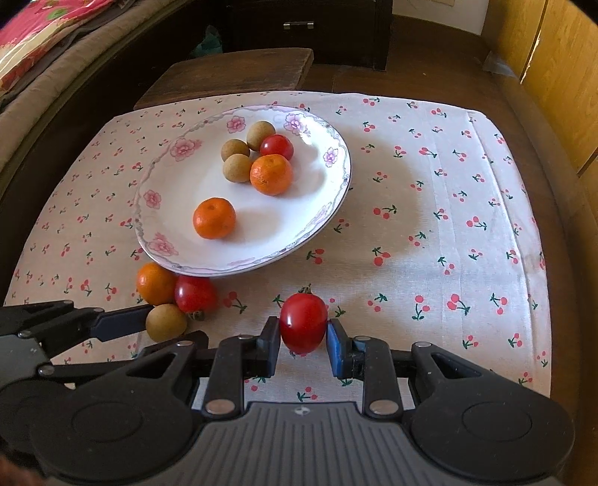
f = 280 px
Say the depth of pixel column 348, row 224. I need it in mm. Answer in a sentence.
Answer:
The camera is 212mm from pixel column 348, row 224.
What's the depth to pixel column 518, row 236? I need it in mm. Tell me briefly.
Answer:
187mm or so.
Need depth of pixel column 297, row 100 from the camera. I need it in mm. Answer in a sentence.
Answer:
Pixel column 297, row 100 sits about 286mm away.
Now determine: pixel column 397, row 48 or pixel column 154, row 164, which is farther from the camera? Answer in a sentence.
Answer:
I think pixel column 397, row 48.
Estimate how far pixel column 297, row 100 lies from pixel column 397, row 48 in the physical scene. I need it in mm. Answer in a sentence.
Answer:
That's roughly 916mm.
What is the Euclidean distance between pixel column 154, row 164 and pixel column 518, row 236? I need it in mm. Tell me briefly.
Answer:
roughly 336mm
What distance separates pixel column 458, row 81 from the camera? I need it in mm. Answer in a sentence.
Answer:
It's roughly 714mm from the lens.
